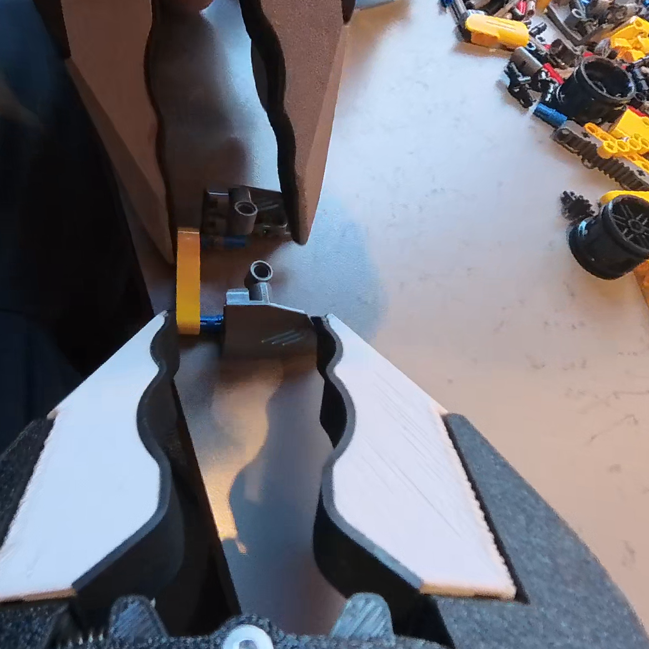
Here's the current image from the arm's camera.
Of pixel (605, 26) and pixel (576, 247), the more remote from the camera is pixel (605, 26).
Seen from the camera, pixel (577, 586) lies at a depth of 2.6 inches.
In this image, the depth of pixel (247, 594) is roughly 4.7 inches.
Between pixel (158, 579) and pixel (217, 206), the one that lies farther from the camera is pixel (217, 206).
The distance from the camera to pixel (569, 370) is 7.7 inches.
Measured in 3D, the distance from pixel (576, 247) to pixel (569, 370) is 2.4 inches.
